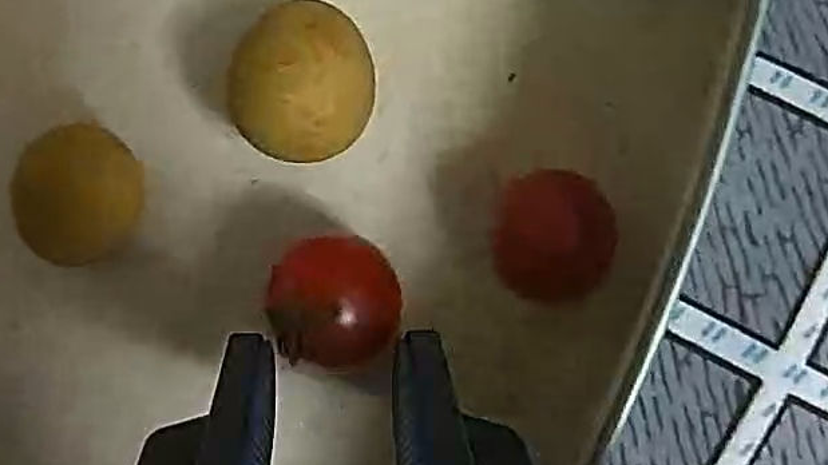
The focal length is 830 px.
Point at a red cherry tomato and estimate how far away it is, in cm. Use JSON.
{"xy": [329, 293], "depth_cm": 12.1}
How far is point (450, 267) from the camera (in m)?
0.135
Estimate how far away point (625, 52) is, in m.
0.132
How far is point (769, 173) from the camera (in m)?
0.123
